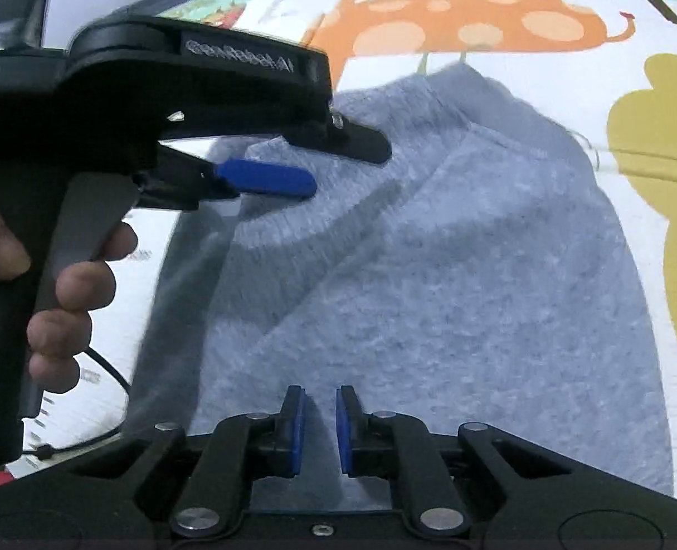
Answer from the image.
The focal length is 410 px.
In the depth comparison of the spot at pixel 544,50 and the spot at pixel 121,505, the closer one is the spot at pixel 121,505.
From the lens, the spot at pixel 556,171 is about 18.0cm away.
A string stretched from the spot at pixel 544,50 to the spot at pixel 121,505 would measure 43.6cm.
Between the spot at pixel 605,235 and the spot at pixel 97,246, the object deeper in the scene is the spot at pixel 605,235.
The spot at pixel 624,31 lies at roughly 32.2cm from the camera.
